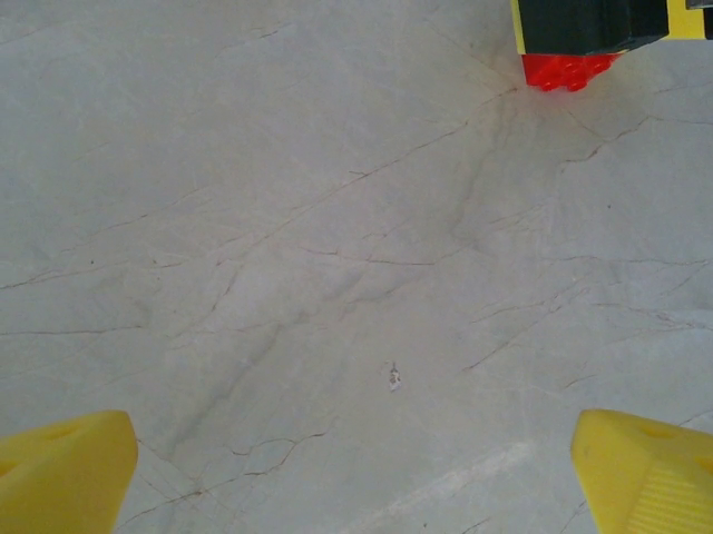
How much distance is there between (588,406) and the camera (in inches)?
8.04

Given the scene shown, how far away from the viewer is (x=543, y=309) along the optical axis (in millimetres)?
208

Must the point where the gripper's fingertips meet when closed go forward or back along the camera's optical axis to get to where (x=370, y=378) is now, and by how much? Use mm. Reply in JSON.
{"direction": "forward", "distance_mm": 93}

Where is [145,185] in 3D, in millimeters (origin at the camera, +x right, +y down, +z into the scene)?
(-85, -35, 180)

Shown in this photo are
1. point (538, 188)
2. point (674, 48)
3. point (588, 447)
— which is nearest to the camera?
point (588, 447)

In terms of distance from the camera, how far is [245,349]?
0.583ft

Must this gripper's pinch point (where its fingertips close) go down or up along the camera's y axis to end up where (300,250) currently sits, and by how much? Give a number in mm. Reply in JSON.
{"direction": "up", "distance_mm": 43}

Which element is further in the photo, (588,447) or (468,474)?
(468,474)

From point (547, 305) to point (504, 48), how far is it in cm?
13.6

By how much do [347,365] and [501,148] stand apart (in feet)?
0.43

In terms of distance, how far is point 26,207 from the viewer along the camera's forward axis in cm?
17.0

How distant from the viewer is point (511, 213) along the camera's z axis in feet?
0.70

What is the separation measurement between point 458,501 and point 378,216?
12.8 cm

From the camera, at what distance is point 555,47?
0.563 ft

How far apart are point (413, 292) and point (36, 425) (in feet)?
0.51

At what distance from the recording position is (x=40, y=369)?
0.529 feet

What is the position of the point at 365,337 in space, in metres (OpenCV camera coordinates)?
(0.007, 0.030, 0.188)

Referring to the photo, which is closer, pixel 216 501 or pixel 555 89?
pixel 216 501

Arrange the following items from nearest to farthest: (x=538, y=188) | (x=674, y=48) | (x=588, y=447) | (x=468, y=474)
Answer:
(x=588, y=447) < (x=468, y=474) < (x=538, y=188) < (x=674, y=48)

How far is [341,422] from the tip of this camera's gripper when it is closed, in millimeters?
92

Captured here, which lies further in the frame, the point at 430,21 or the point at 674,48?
the point at 674,48

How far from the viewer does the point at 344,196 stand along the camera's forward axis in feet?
0.65

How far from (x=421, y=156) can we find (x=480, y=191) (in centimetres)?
3.4

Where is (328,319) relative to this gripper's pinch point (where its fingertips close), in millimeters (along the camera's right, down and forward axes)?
(-10, -13, 94)

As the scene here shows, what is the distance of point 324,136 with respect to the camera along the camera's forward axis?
20.0 cm

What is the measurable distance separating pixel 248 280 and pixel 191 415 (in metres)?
0.06

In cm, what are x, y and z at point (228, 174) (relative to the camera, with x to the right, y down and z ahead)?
(-5.2, -4.1, 18.8)
